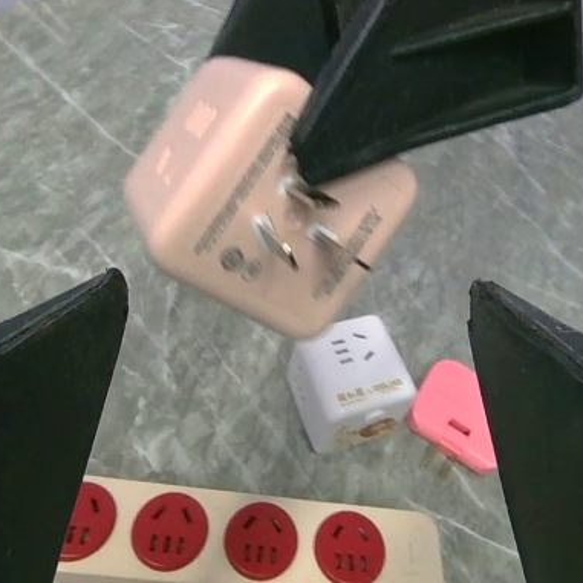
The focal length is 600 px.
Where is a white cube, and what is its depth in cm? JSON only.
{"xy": [354, 390], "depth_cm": 33.0}
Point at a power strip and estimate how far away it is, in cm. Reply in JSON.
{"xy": [135, 530], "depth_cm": 28.6}
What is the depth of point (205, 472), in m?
0.34
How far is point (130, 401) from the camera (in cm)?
36.2
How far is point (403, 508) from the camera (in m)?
0.35
